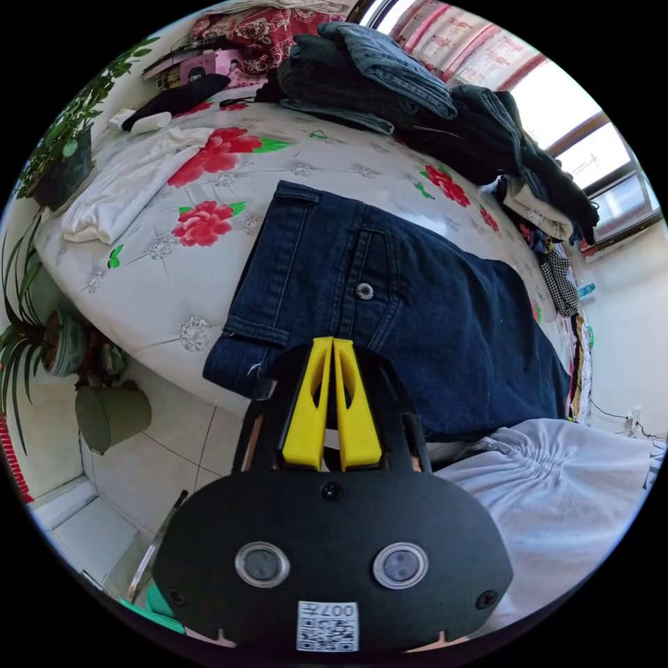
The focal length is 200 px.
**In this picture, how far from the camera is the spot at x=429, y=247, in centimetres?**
about 25.8 cm

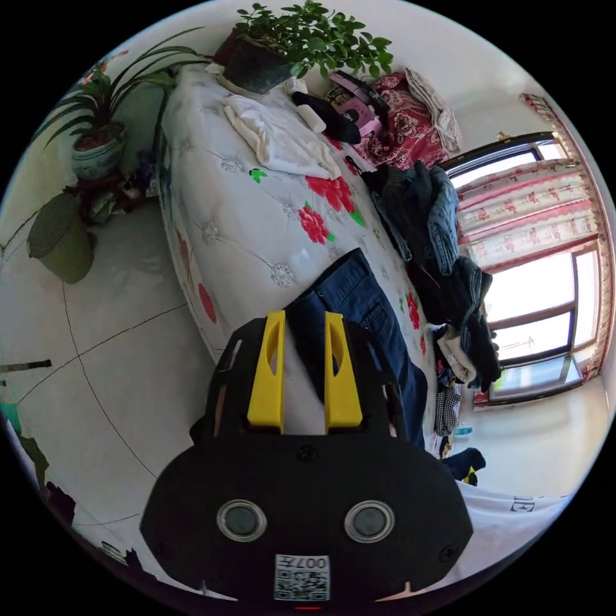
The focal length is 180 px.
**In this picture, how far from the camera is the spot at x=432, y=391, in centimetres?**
about 91.4 cm

